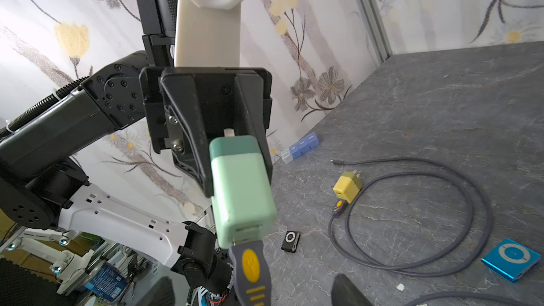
Putting the green charger located at (241,194) and the yellow charger located at (347,187) in a lunchbox without changing their sideways order in the image, on which side does the yellow charger located at (347,187) end up: left or right? Format: JSON
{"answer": "right"}
If a sensor reports each object's distance from the lens in meters, which reading would be lower, the grey plug located at (250,272) or the yellow charger located at (347,187)? Format: JSON
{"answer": "the grey plug"}
Measuring each object's horizontal distance from the right edge of the image, which is farther, the green charger located at (241,194) or the yellow charger located at (347,187)? Format: JSON
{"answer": "the green charger"}
